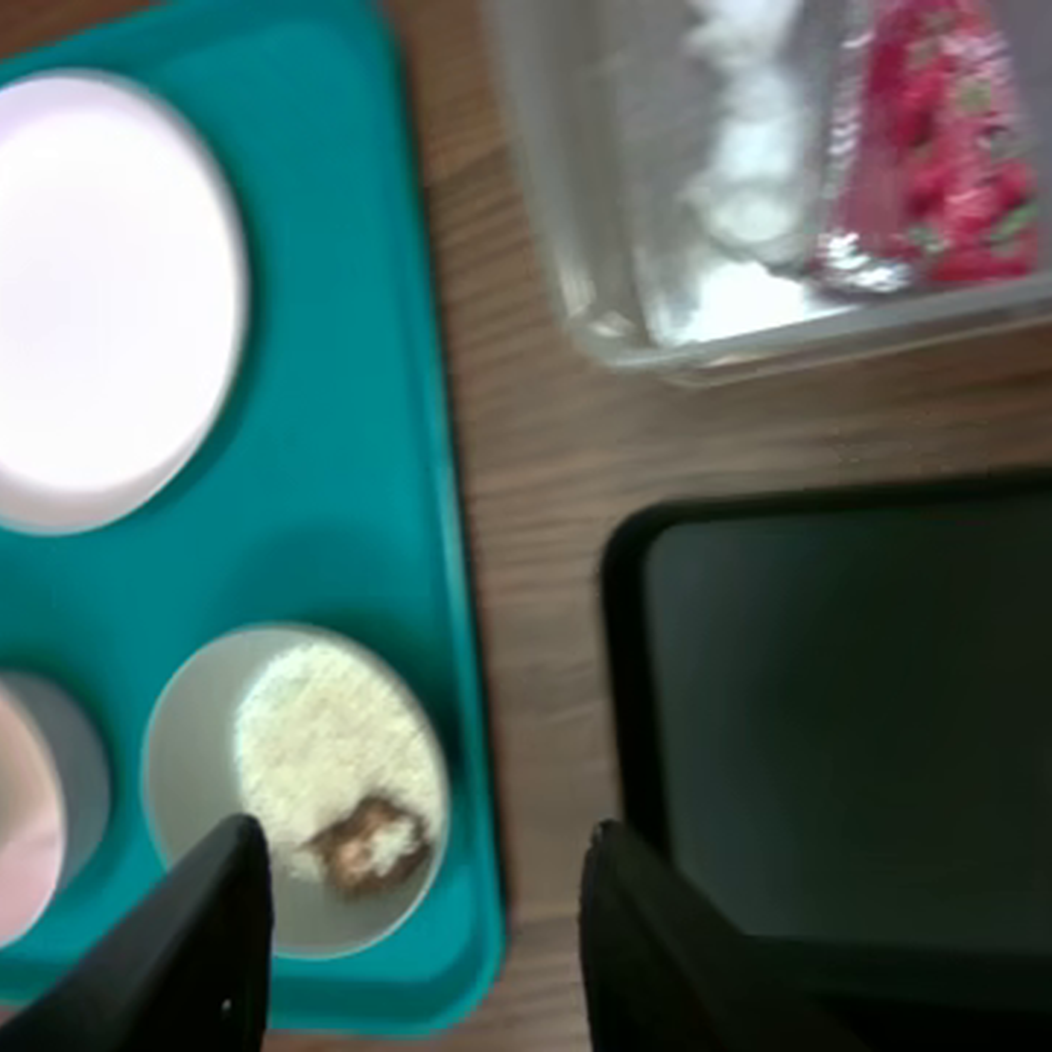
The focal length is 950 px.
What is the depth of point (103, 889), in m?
0.427
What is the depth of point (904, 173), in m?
0.280
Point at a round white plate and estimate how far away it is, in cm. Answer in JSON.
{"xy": [62, 276], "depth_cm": 40.7}
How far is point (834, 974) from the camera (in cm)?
32.3
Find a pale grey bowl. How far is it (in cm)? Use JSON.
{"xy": [328, 924], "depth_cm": 34.9}
